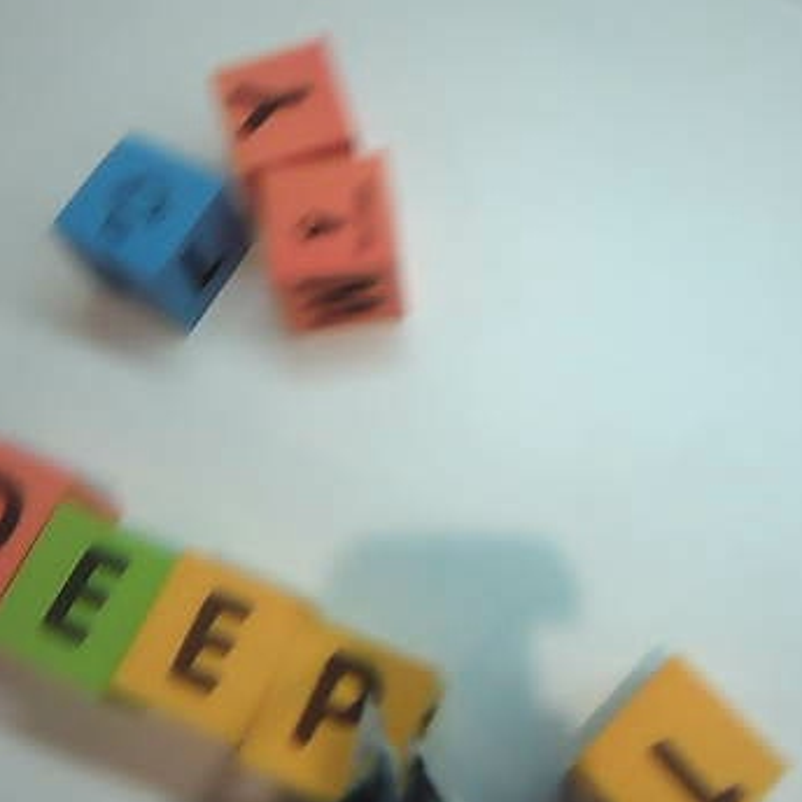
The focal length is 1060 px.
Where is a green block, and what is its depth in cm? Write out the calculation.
Position in the image: (92, 577)
Edges: (22, 565), (139, 627)
Size in the image = sqrt((139 - 22)^2 + (627 - 565)^2) = 132 px
Real size: about 4.8 cm
Distance from the camera = focal length * real size / size in the image = 1060 * 4.8 / 132 = 38.5 cm
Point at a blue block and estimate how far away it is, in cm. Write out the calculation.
Position in the image: (152, 222)
Edges: (90, 176), (228, 276)
Size in the image = sqrt((228 - 90)^2 + (276 - 176)^2) = 170 px
Real size: about 6.7 cm
Distance from the camera = focal length * real size / size in the image = 1060 * 6.7 / 170 = 41.8 cm
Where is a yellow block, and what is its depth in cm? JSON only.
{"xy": [677, 768], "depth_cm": 34.3}
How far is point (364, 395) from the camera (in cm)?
44.6
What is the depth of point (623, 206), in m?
0.477
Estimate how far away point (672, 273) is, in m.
0.464
